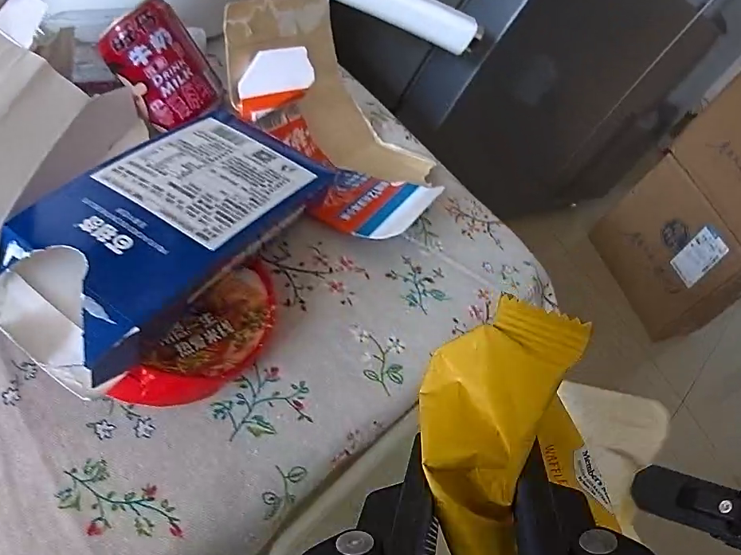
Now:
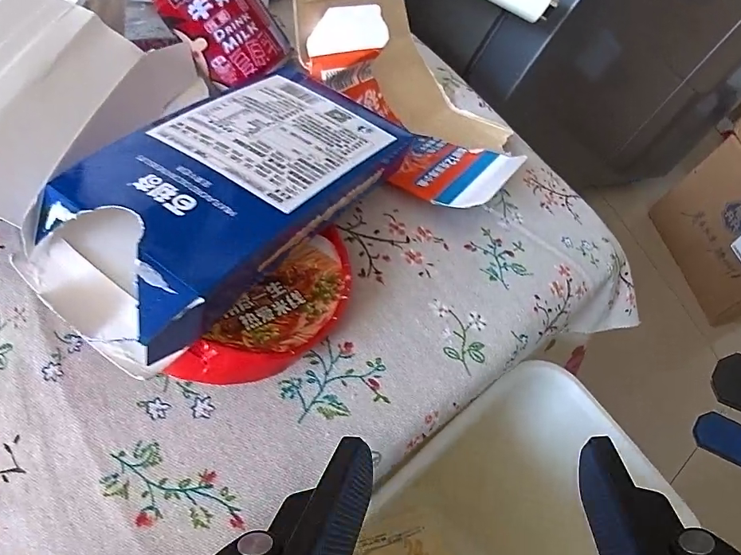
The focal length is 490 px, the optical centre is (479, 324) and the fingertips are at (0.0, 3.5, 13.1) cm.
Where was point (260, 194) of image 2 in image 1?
[190, 233]
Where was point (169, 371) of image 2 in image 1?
[112, 394]
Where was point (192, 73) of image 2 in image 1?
[133, 116]
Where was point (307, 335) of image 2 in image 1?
[235, 361]
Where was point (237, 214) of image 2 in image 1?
[169, 252]
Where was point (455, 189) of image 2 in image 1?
[375, 222]
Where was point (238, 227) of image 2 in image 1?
[170, 263]
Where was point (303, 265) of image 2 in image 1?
[232, 297]
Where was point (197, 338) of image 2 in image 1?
[136, 363]
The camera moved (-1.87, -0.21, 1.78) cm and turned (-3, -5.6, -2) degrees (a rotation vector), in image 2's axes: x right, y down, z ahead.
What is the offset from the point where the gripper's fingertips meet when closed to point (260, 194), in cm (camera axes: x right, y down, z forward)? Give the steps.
Same point in image 1: (190, 233)
Lens distortion: too large to triangulate
Depth ≈ 16.2 cm
Right of the camera ≈ -8.0 cm
Down from the camera ≈ -4.7 cm
From the fingertips = (right, down, depth) - fingertips = (-8.0, -4.7, 16.2) - (0.0, 3.5, 13.1) = (-8.0, -8.2, 3.1) cm
Would the fingertips close on that exact spot? no
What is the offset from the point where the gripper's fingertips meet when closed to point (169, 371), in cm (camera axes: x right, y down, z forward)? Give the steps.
Same point in image 1: (112, 394)
Lens distortion: too large to triangulate
Depth ≈ 14.9 cm
Right of the camera ≈ -11.1 cm
Down from the camera ≈ 1.7 cm
From the fingertips = (right, down, depth) - fingertips = (-11.1, 1.7, 14.9) - (0.0, 3.5, 13.1) = (-11.1, -1.8, 1.8) cm
Would the fingertips close on that exact spot? no
